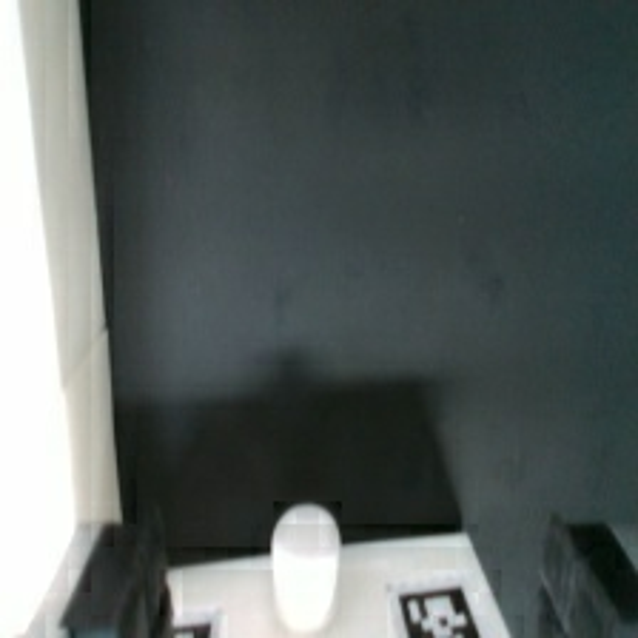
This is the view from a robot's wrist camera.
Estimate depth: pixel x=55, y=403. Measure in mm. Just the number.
106
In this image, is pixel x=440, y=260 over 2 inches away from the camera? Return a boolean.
True
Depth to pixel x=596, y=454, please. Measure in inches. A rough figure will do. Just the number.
6
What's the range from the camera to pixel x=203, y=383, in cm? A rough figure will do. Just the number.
14
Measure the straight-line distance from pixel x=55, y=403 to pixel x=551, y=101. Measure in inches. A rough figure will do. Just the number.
6
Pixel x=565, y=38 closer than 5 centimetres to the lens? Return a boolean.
False
